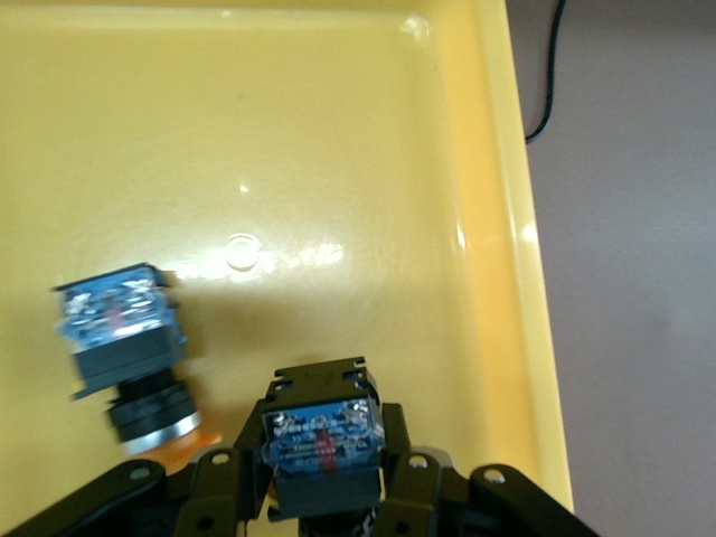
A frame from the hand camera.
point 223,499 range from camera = 95 mm
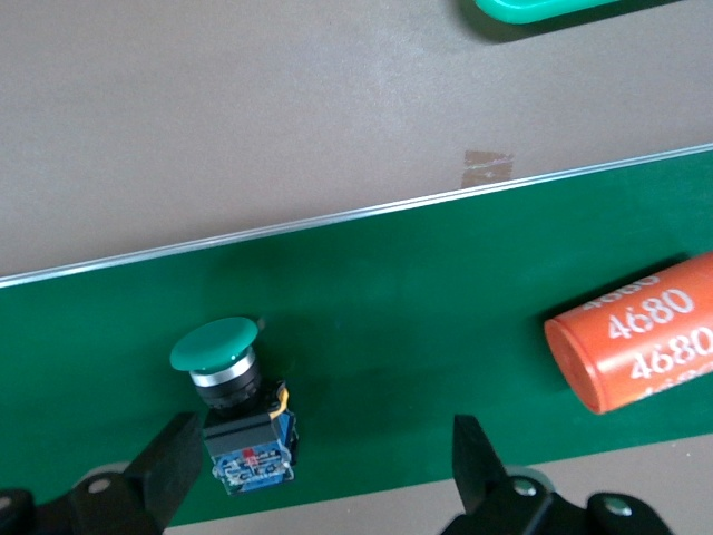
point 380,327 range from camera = 207 mm
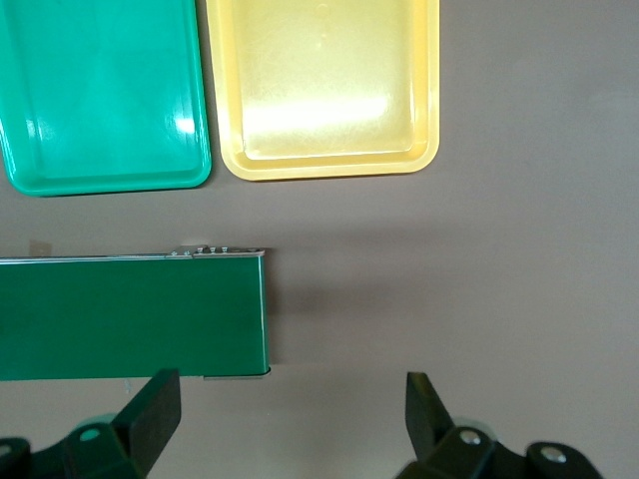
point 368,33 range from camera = 465 mm
